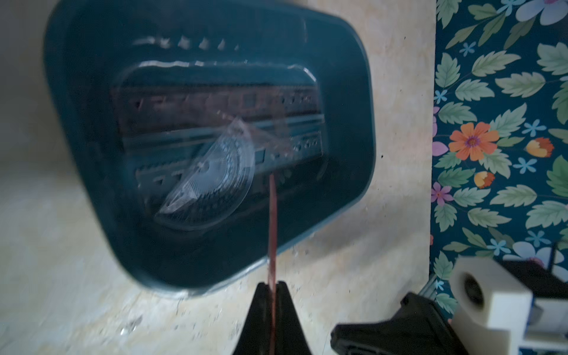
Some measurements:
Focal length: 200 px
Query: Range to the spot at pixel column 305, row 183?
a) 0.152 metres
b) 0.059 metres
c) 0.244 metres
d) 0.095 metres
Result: c) 0.244 metres
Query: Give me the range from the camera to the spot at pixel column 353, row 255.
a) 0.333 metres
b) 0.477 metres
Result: a) 0.333 metres
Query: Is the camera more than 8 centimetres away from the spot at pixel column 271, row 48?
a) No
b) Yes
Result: b) Yes
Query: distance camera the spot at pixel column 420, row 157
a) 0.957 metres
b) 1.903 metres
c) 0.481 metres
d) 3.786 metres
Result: c) 0.481 metres
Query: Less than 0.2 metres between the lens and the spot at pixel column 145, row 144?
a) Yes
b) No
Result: a) Yes
